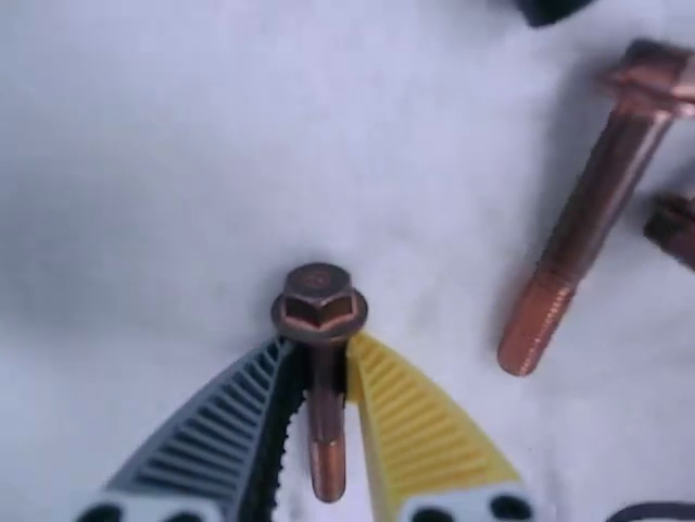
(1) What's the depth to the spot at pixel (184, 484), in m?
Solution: 0.082 metres
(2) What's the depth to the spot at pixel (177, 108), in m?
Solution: 0.097 metres
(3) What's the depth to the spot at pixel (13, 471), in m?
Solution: 0.143 metres
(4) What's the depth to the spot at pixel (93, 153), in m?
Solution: 0.100 metres
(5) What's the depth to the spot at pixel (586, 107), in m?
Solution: 0.097 metres
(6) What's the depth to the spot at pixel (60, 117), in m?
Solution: 0.097 metres
